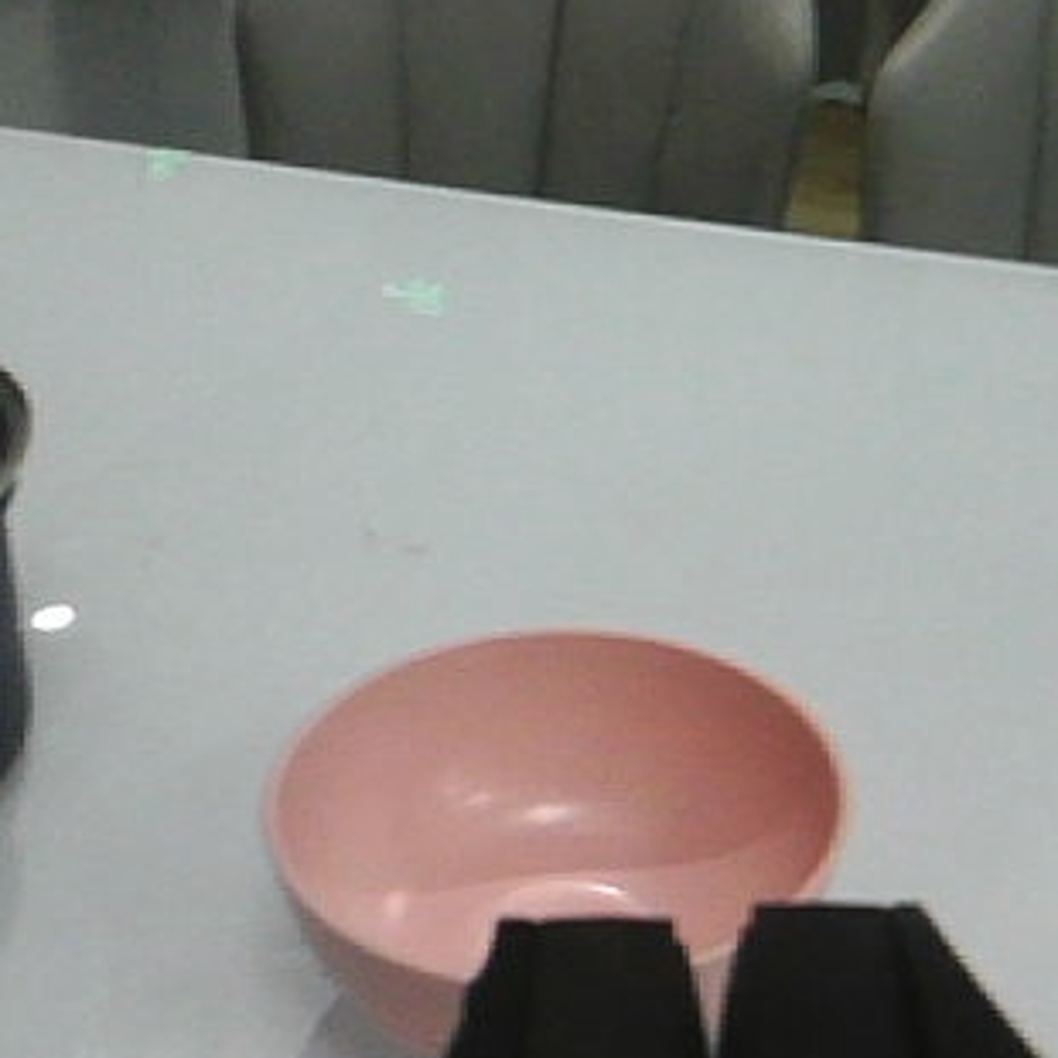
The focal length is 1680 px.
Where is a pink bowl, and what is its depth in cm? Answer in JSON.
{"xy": [513, 773], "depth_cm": 44.2}
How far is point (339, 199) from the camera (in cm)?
94.0
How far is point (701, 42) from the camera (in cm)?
125.7
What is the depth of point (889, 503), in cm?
64.4
